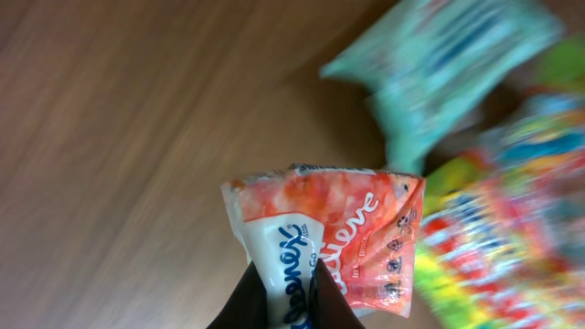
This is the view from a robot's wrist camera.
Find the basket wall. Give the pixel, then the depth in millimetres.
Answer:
not in this picture
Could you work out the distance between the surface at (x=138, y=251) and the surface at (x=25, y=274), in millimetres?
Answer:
about 67 millimetres
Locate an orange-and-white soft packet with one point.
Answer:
(x=347, y=228)
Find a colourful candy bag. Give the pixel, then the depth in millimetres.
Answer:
(x=494, y=247), 177 millimetres
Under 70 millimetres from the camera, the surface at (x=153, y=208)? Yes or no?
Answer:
no
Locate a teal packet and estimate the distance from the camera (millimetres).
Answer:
(x=439, y=63), 173 millimetres
